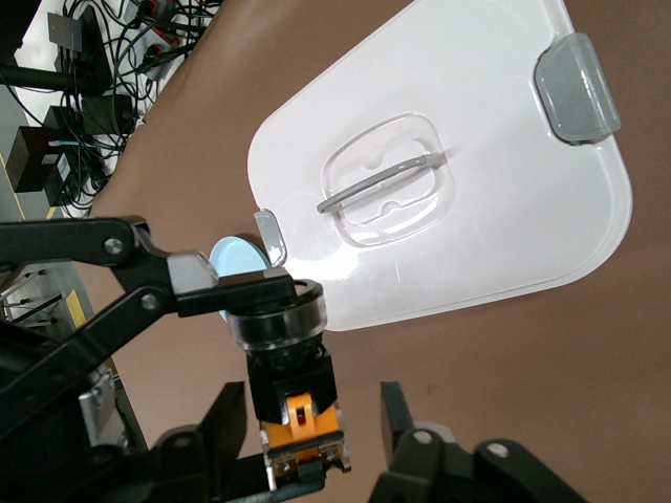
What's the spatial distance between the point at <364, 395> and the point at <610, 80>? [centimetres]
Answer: 49.3 cm
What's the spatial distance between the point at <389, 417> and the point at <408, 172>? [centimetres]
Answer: 24.1 cm
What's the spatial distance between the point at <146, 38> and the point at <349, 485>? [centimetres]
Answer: 88.3 cm
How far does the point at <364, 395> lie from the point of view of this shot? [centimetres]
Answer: 61.2 cm
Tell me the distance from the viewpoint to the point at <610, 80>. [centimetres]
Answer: 36.4 cm
